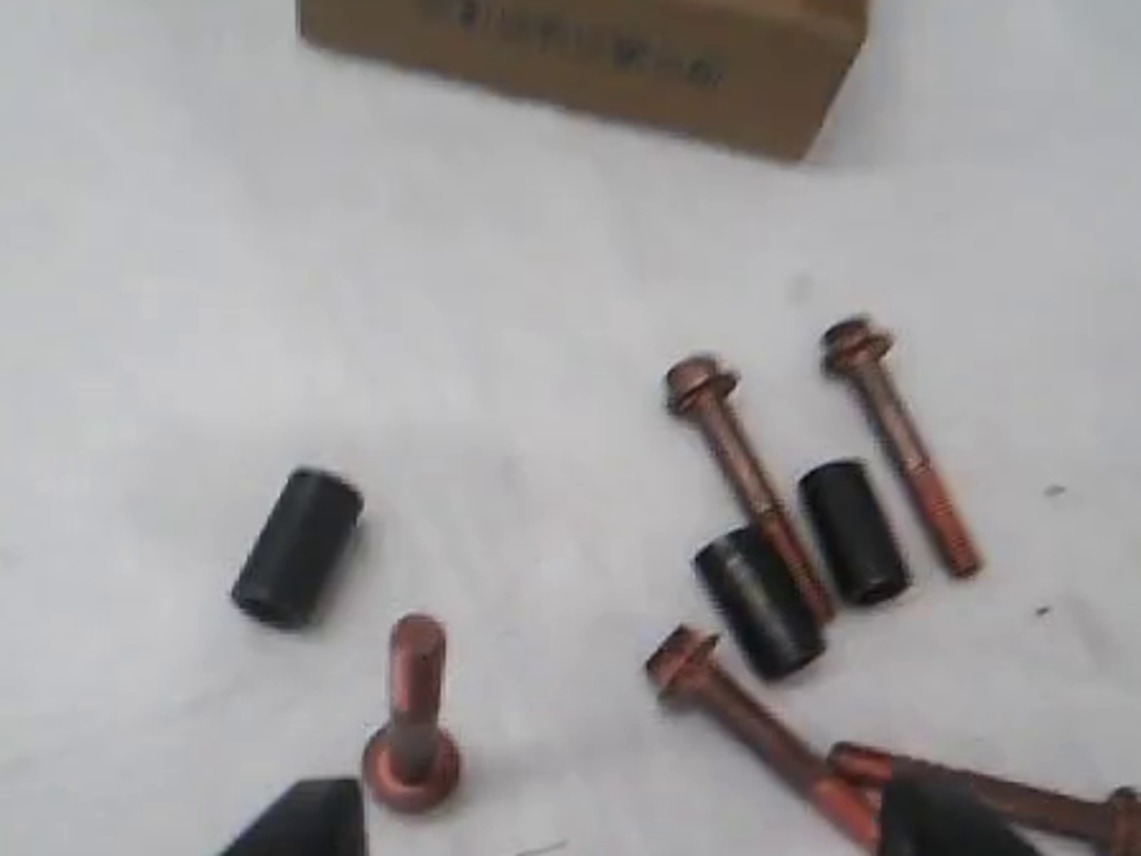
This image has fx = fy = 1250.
How long is the lone sleeve in mm? -> 36 millimeters
What's the range from the camera to the upright bolt in mm? -> 229 millimeters
Would you mind estimating how wide the lone sleeve is in mm? -> 18 millimeters
